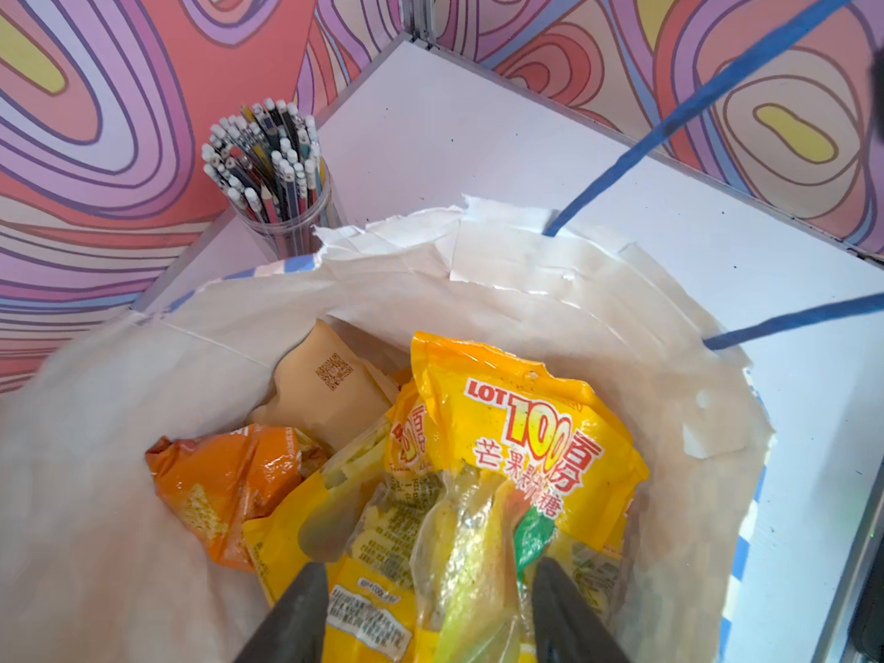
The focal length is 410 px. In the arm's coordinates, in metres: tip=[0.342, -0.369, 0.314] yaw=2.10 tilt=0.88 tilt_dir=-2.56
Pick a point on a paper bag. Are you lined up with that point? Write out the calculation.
Paper bag: at (88, 504)
Going straight down, the gripper lands at: (426, 577)
Error right in the picture ~ -0.166 m
Error up in the picture ~ 0.027 m
Picture right, in the arm's axes = (cos(yaw), sin(yaw)) = (cos(2.10), sin(2.10)) = (-0.505, 0.863)
Picture up, in the arm's axes = (-sin(yaw), cos(yaw)) = (-0.863, -0.505)
Move = error right * picture right + error up * picture up = -0.166 * (-0.505, 0.863) + 0.027 * (-0.863, -0.505) = (0.061, -0.157) m
Goal = tip + move = (0.342, -0.369) + (0.061, -0.157) = (0.403, -0.526) m
Distance to move = sqrt(0.061**2 + (-0.157)**2) = 0.168 m
Lined up (within 0.02 m)? 0.168 >= 0.02, so no
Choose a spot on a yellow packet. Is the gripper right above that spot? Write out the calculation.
Yellow packet: at (517, 441)
Going straight down, the gripper lands at: (426, 577)
Error right in the picture ~ 0.037 m
Error up in the picture ~ 0.046 m
Picture right, in the arm's axes = (cos(yaw), sin(yaw)) = (cos(2.10), sin(2.10)) = (-0.505, 0.863)
Picture up, in the arm's axes = (-sin(yaw), cos(yaw)) = (-0.863, -0.505)
Move = error right * picture right + error up * picture up = 0.037 * (-0.505, 0.863) + 0.046 * (-0.863, -0.505) = (-0.058, 0.009) m
Goal = tip + move = (0.342, -0.369) + (-0.058, 0.009) = (0.284, -0.360) m
Distance to move = sqrt((-0.058)**2 + 0.009**2) = 0.059 m
Lined up (within 0.02 m)? 0.059 >= 0.02, so no
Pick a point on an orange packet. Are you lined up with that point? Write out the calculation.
Orange packet: at (222, 484)
Going straight down, the gripper lands at: (426, 577)
Error right in the picture ~ -0.123 m
Error up in the picture ~ 0.041 m
Picture right, in the arm's axes = (cos(yaw), sin(yaw)) = (cos(2.10), sin(2.10)) = (-0.505, 0.863)
Picture up, in the arm's axes = (-sin(yaw), cos(yaw)) = (-0.863, -0.505)
Move = error right * picture right + error up * picture up = -0.123 * (-0.505, 0.863) + 0.041 * (-0.863, -0.505) = (0.027, -0.127) m
Goal = tip + move = (0.342, -0.369) + (0.027, -0.127) = (0.369, -0.496) m
Distance to move = sqrt(0.027**2 + (-0.127)**2) = 0.130 m
Lined up (within 0.02 m)? 0.130 >= 0.02, so no
